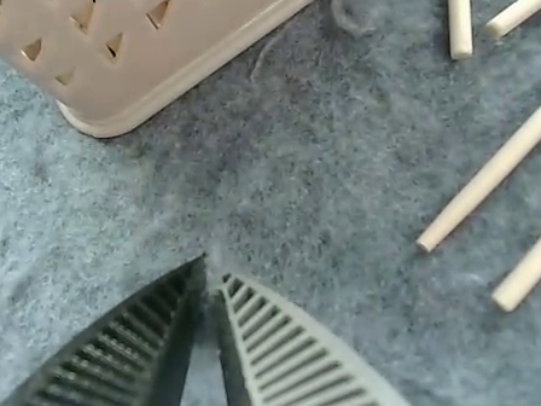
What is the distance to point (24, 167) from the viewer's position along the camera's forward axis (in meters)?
0.18

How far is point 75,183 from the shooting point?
0.563 ft

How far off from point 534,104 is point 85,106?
12.5 cm

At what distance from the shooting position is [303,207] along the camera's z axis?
0.16 meters

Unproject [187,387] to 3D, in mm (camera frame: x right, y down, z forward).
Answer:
(-23, 50, 149)

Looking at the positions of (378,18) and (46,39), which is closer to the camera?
(46,39)

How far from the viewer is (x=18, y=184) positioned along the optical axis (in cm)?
17.6

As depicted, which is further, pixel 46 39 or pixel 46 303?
pixel 46 303

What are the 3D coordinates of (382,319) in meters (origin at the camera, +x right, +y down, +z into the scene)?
(0.029, 0.030, 0.145)

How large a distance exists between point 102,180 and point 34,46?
0.05 metres

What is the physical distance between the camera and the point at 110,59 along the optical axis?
0.14m

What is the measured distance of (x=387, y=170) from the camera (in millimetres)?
154

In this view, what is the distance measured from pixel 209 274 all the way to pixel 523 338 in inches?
3.18

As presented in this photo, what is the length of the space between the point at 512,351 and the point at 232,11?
0.12m

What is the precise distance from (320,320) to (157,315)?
5.2 cm

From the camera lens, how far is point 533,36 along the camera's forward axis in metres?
0.15

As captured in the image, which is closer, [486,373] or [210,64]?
[486,373]

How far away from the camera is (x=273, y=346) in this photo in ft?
0.34

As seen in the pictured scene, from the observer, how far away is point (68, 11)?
0.12m

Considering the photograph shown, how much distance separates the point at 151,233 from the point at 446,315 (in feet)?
0.28

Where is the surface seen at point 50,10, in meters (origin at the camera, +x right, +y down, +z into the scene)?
(-0.050, -0.044, 0.119)
